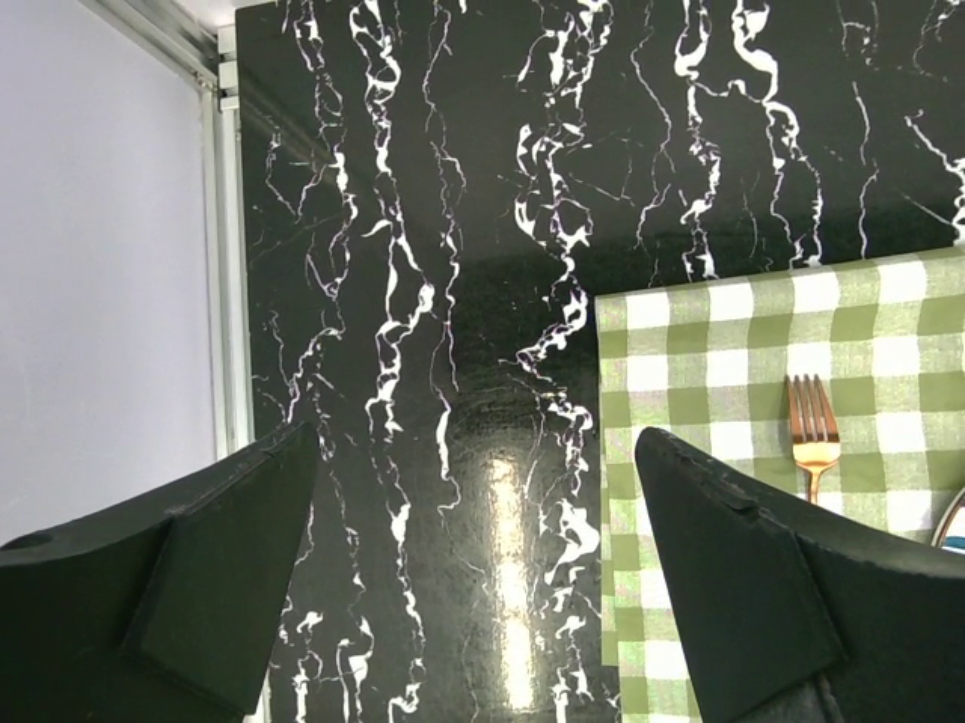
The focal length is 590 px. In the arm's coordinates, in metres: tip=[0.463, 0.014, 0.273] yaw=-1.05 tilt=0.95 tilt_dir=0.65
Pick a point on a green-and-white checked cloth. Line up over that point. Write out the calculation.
Green-and-white checked cloth: at (698, 357)
Going straight down, the gripper lands at: (546, 422)
Gap right in the picture ≈ 0.097 m
Gap up in the picture ≈ 0.043 m
Picture right, in the arm's axes = (cos(yaw), sin(yaw)) = (cos(-1.05), sin(-1.05)) = (0.498, -0.867)
Picture up, in the arm's axes = (-sin(yaw), cos(yaw)) = (0.867, 0.498)
Move = gap right × picture right + gap up × picture up = 0.097 × (0.498, -0.867) + 0.043 × (0.867, 0.498) = (0.086, -0.063) m
Target = tip + move = (0.463, 0.014) + (0.086, -0.063) = (0.549, -0.049) m
Length of the move = √(0.086² + (-0.063)²) = 0.107 m
Lined up before moving (within 0.02 m)? 0.107 ≥ 0.02, so no
